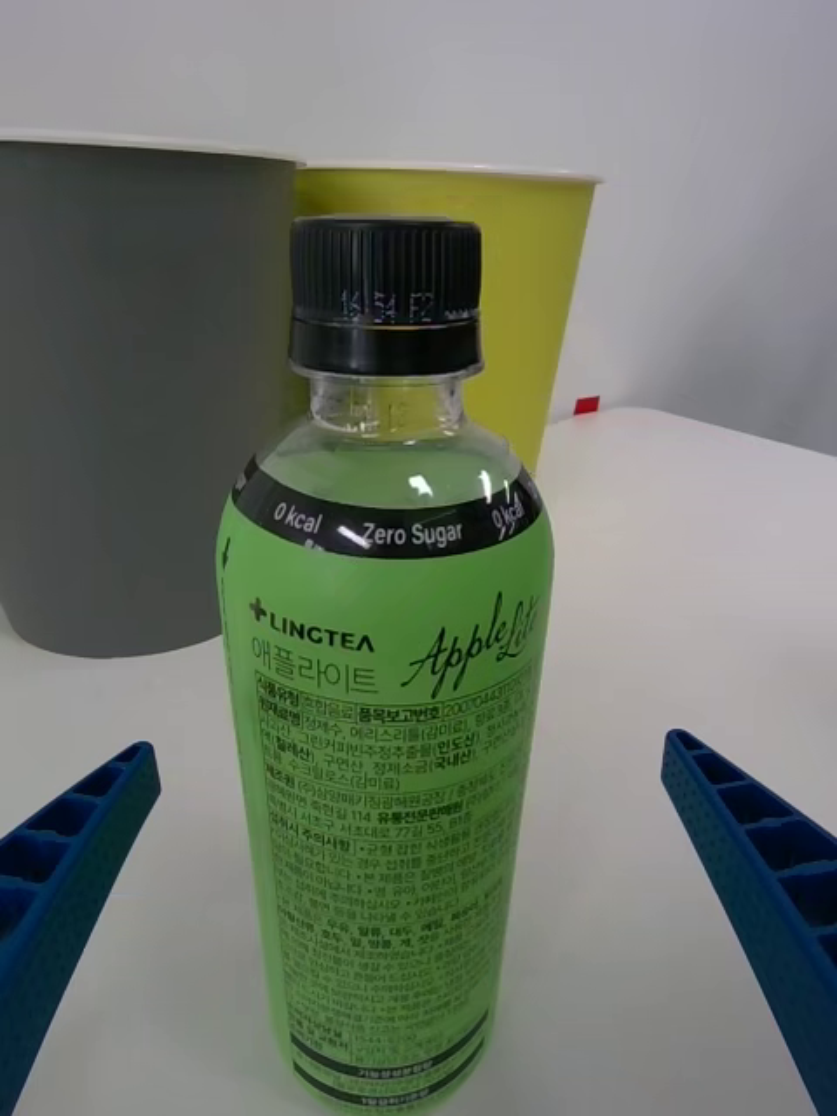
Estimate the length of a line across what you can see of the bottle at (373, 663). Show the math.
Actual span: about 5.7 cm
Opposite edges: (227, 663), (539, 663)
Apparent span = 539 - 227 = 312 px
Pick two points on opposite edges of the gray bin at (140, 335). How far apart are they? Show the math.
Actual span: about 22.6 cm
Opposite edges: (151, 149), (151, 651)
Apparent span = 651 - 149 = 502 px
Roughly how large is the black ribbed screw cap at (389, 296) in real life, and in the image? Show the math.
Actual span: about 2.9 cm
Opposite edges: (293, 296), (478, 296)
Apparent span = 478 - 293 = 185 px
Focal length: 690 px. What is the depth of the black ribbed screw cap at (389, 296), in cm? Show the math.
Distance = focal length * actual span / apparent span = 690 * 2.9 / 185 = 10.8 cm
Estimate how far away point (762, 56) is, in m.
0.694
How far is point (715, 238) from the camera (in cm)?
76.9
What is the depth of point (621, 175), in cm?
66.0
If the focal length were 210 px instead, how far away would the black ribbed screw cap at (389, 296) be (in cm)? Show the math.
Distance = focal length * actual span / apparent span = 210 * 2.9 / 185 = 3.3 cm
